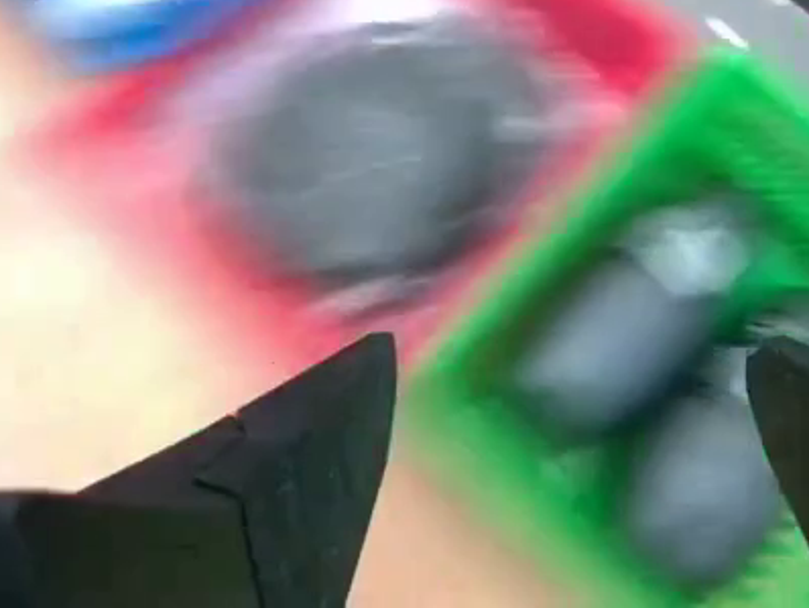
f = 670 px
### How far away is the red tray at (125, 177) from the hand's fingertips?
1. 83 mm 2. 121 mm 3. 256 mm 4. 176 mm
4

